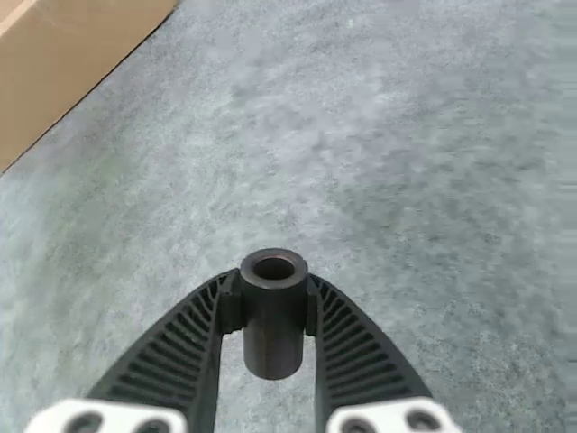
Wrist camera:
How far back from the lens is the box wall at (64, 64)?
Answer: The depth is 26.7 centimeters.
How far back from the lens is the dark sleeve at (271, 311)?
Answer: The depth is 11.7 centimeters.
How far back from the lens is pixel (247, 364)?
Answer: The depth is 13.5 centimeters.
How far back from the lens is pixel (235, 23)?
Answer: The depth is 27.5 centimeters.
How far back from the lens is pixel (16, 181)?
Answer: The depth is 29.1 centimeters.
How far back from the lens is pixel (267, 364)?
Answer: The depth is 12.9 centimeters.
